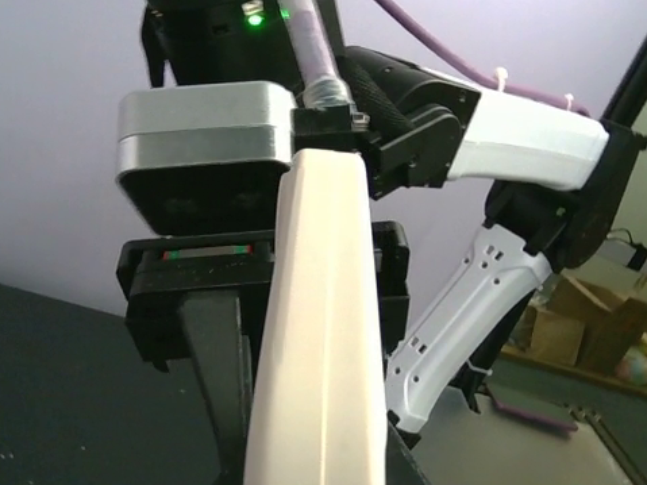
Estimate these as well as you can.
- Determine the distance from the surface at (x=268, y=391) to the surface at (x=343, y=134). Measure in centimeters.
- 8.0cm
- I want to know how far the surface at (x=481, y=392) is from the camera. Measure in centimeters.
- 86.0cm
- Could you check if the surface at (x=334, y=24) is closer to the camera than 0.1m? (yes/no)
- no
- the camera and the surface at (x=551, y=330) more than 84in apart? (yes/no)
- yes
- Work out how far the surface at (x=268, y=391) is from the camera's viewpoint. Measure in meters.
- 0.063m
